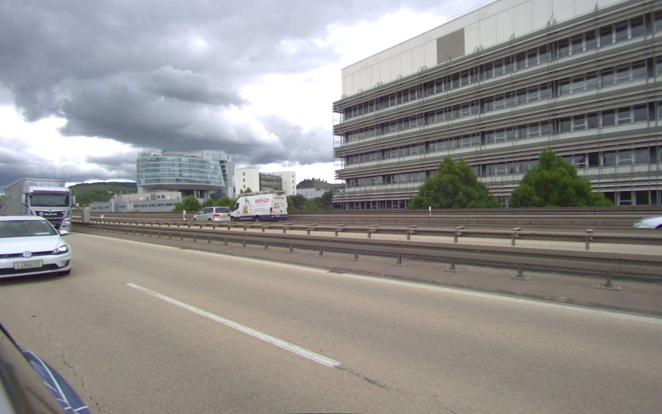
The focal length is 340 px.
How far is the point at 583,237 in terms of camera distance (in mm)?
7158

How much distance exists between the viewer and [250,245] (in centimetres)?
1340

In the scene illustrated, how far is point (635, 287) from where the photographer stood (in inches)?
215

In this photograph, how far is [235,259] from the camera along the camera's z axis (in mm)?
10576

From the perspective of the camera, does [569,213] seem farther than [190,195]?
No

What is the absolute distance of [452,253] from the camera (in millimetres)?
7112

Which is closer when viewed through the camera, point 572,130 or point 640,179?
point 640,179

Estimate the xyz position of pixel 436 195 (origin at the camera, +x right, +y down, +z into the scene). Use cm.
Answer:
(967, -90, 2999)

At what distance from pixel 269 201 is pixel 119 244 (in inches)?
555

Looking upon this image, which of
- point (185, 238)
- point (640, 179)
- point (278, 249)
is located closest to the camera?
point (278, 249)

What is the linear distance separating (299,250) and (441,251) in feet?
17.2

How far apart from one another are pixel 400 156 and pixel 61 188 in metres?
44.5

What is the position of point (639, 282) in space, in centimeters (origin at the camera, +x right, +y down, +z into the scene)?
(522, 123, 573)

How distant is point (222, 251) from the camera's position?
12296mm

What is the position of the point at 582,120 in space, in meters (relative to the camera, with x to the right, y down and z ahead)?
(33.38, -10.85, 44.83)

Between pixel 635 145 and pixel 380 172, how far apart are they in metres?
31.9

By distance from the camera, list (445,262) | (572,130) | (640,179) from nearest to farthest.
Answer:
1. (445,262)
2. (640,179)
3. (572,130)

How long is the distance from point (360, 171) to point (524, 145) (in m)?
27.6

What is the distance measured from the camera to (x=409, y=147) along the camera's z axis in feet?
182

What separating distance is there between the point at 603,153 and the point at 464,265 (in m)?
49.8

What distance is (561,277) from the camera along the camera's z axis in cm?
632

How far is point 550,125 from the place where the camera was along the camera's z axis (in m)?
40.6
